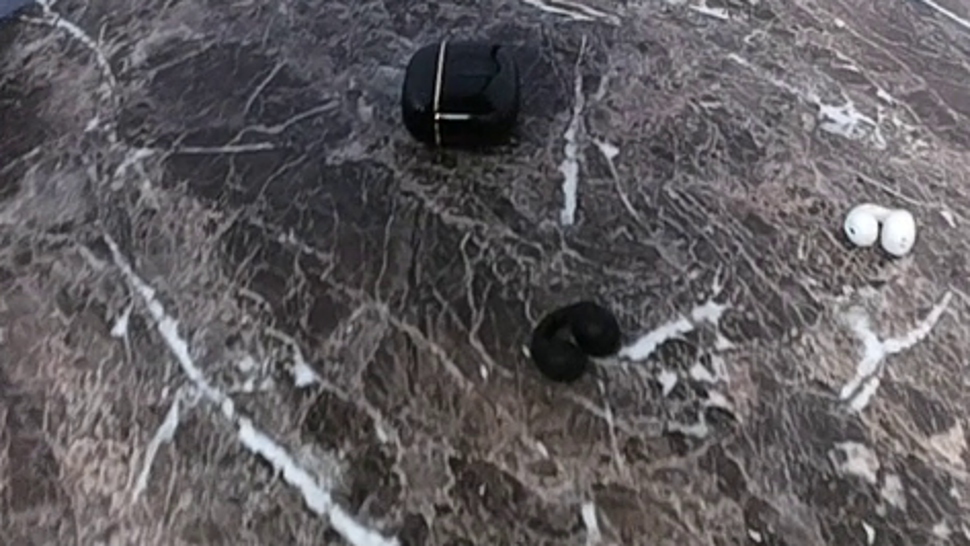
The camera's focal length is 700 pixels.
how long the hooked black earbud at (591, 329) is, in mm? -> 27
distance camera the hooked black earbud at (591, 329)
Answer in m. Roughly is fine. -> 0.20
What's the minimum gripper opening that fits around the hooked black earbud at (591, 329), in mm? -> 18
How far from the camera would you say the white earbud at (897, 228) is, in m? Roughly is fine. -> 0.22
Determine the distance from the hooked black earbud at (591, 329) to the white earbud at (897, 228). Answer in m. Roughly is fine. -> 0.12
